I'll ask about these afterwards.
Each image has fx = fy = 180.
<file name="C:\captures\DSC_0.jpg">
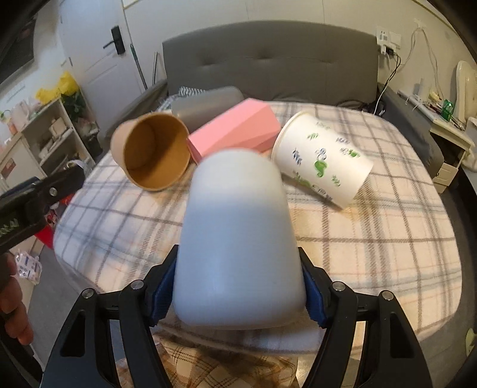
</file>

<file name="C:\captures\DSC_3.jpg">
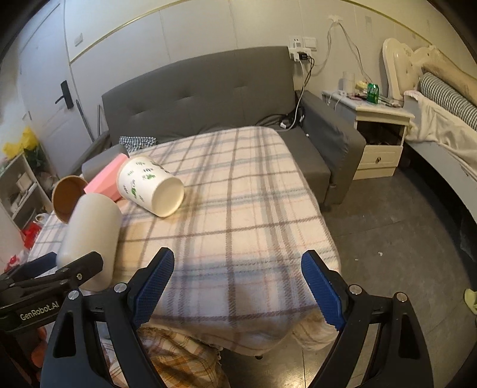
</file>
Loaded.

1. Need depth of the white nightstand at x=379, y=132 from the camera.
Roughly 860 mm from the viewpoint.
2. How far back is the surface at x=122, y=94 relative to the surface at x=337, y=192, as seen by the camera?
Just about 164 mm.
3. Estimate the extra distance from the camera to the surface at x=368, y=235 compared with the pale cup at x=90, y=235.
The surface at x=368, y=235 sits 533 mm further back.
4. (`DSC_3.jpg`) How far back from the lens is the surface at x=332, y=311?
It's 64 mm away.
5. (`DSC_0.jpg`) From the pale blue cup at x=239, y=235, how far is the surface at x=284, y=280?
Roughly 29 mm in a straight line.
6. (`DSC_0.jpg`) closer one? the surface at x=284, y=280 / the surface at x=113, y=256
The closer one is the surface at x=284, y=280.
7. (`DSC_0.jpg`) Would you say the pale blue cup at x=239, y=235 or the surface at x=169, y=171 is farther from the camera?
That would be the surface at x=169, y=171.
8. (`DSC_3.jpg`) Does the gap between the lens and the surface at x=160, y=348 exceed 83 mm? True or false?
true
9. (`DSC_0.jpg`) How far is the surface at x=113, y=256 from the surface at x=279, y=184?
approx 174 mm
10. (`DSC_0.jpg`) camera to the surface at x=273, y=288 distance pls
It's 71 mm away.
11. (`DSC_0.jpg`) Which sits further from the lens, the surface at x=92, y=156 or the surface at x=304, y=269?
That would be the surface at x=92, y=156.
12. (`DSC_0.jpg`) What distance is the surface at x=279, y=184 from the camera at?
115 mm.
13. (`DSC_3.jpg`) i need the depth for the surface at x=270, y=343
I'd say 150 mm.
